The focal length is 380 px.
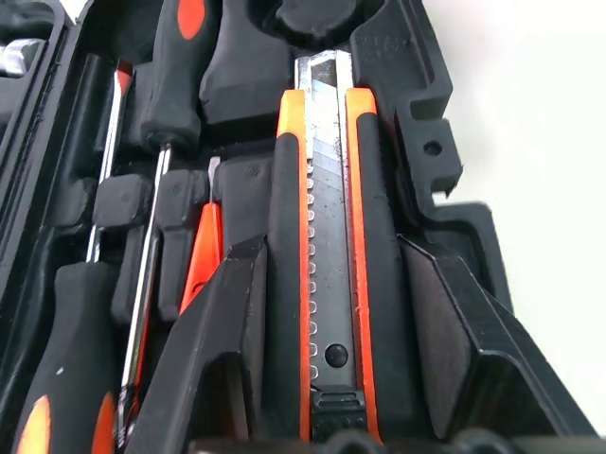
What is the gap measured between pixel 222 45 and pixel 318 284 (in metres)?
0.106

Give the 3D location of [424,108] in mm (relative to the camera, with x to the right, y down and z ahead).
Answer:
(37, -36, 113)

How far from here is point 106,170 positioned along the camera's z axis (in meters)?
0.136

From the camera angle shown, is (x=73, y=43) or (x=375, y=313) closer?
(x=375, y=313)

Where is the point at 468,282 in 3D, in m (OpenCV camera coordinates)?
(0.030, 0.010, 0.069)

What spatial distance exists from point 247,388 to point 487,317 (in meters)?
0.041

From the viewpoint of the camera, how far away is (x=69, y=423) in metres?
0.096

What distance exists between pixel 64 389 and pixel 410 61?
142 millimetres

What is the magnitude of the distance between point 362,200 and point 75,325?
8.9 centimetres

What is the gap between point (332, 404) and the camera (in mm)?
74

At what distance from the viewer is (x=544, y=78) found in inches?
5.34

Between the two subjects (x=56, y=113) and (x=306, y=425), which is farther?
(x=56, y=113)

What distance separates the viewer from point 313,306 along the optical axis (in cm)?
8.6

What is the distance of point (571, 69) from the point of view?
5.32 inches

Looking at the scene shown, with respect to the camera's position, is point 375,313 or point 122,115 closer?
point 375,313

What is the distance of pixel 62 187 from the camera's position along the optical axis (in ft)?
0.430

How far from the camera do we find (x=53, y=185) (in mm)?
131

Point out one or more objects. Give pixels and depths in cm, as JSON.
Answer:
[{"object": "orange-and-black utility knife", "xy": [325, 264], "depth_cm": 9.0}]
